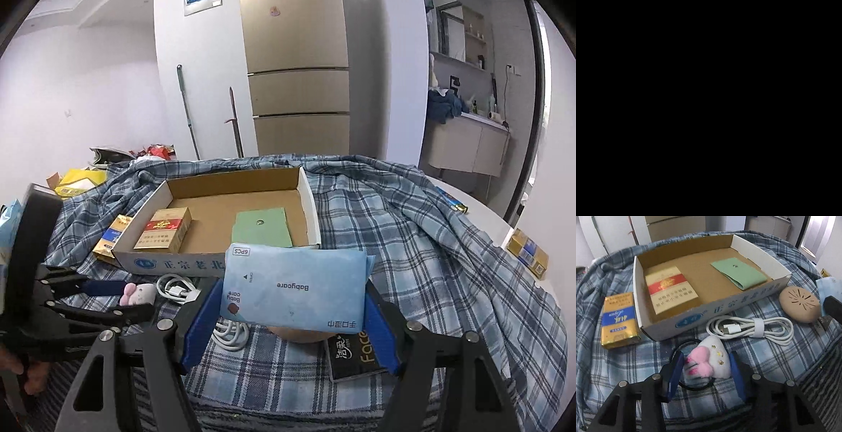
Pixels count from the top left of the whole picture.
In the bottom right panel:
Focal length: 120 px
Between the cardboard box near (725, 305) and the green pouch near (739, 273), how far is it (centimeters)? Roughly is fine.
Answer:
I'd say 10 cm.
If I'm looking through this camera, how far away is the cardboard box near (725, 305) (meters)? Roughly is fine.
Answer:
It's roughly 0.13 m from the lens.
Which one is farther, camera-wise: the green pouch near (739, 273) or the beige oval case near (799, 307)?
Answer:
Probably the green pouch.
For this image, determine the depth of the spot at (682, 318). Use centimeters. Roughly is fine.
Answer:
The spot at (682, 318) sits about 11 cm away.
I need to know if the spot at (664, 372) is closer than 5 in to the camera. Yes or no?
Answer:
Yes.
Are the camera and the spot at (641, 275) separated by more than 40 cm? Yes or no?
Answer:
No.
